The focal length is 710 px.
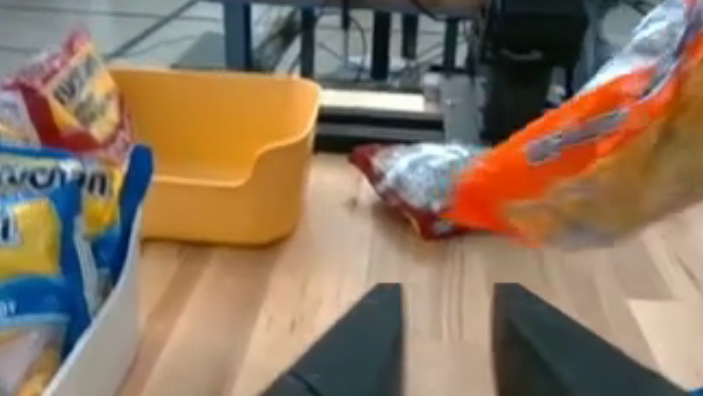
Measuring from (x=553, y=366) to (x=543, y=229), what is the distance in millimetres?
138

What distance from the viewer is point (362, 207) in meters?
0.536

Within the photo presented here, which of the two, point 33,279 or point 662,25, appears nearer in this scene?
point 662,25

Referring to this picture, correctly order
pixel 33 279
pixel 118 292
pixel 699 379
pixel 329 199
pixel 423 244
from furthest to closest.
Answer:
pixel 329 199 → pixel 423 244 → pixel 699 379 → pixel 118 292 → pixel 33 279

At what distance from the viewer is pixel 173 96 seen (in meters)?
0.559

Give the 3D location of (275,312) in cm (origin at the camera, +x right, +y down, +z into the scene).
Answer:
(-4.3, 6.6, 41.0)

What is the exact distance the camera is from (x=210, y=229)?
0.465m

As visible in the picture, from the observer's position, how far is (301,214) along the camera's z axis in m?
0.523

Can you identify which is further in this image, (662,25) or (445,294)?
(445,294)

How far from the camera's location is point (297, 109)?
1.787 feet

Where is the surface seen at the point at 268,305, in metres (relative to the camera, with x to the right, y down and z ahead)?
(-0.048, 0.063, 0.417)

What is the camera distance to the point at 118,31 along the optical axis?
14.428 ft

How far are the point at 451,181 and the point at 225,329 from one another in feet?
0.652

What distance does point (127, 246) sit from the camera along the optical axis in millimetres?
337

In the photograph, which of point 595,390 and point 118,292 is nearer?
point 595,390

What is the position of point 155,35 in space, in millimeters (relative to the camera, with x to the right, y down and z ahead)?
(-1179, -982, 4326)

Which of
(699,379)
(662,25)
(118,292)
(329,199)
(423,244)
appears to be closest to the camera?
(662,25)

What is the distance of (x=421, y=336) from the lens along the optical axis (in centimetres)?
39.4

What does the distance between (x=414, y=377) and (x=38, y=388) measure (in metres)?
0.175

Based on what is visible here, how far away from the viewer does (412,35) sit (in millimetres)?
3301

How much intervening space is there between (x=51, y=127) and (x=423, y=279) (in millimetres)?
252

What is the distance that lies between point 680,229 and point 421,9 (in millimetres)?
1124

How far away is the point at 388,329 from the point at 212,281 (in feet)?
1.196
